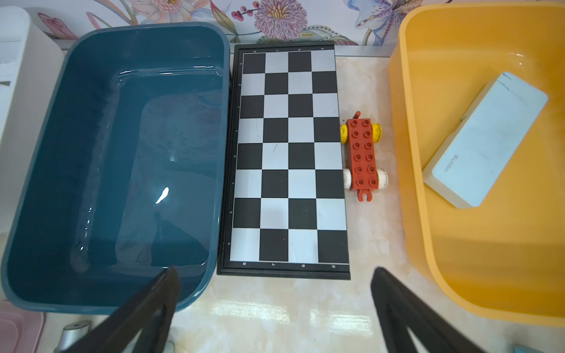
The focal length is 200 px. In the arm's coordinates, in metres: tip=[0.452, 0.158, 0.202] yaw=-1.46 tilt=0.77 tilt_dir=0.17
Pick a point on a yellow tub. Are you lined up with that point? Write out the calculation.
Yellow tub: at (489, 251)
Spot straight below the gripper: (284, 254)
Offset right in the image: about 0.263 m
Offset up in the image: about 0.003 m
Image right, in the arm's axes = (cos(yaw), sin(yaw)) = (cos(-1.46), sin(-1.46)) = (0.111, -0.994)
Image up, in the arm's axes = (-sin(yaw), cos(yaw)) = (0.994, 0.111)
Move = offset right * image right + offset up * image up = 0.263 * (0.111, -0.994) + 0.003 * (0.994, 0.111) = (0.032, -0.261) m
New position = tip + move = (0.452, 0.158) + (0.032, -0.261) = (0.484, -0.103) m
Distance to move = sqrt(0.032^2 + (-0.261)^2) = 0.263 m
Lined up (within 0.02 m)? 0.263 >= 0.02, so no
